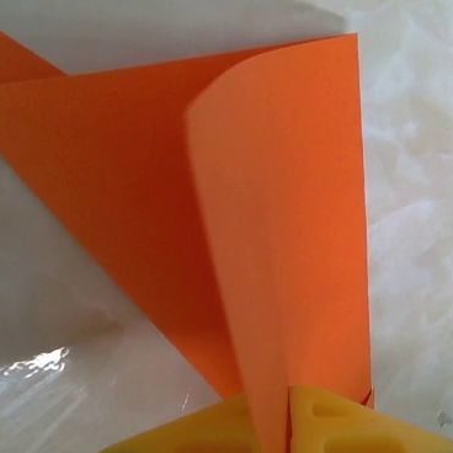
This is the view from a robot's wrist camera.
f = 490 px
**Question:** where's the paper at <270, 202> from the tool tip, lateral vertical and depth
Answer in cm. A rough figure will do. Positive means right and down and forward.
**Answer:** (0, -3, 4)

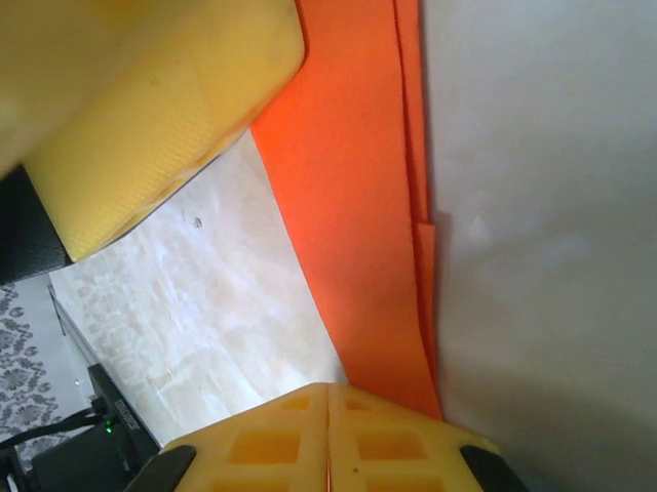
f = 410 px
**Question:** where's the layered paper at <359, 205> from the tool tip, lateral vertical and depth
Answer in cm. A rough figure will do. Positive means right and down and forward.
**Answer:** (0, -5, 0)

